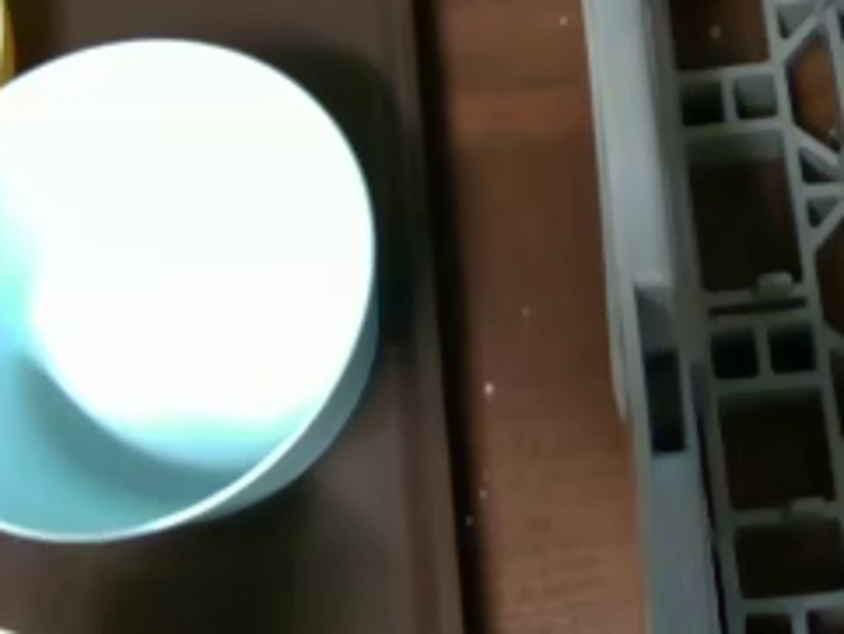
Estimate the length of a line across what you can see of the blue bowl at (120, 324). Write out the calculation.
Physical size ≈ 11.2 cm
Opposite edges: (78, 54), (157, 528)
Size in the image = √((157 − 78)² + (528 − 54)²) = 481 px
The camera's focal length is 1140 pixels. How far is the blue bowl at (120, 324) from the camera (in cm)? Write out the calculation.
Distance from the camera = focal length × physical size / size in the image = 1140 × 11.2 / 481 = 26.5 cm
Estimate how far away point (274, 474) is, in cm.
24.8
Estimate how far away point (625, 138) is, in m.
0.190
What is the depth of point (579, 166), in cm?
30.2
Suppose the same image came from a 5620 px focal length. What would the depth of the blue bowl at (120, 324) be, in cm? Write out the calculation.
Distance from the camera = focal length × physical size / size in the image = 5620 × 11.2 / 481 = 130.9 cm
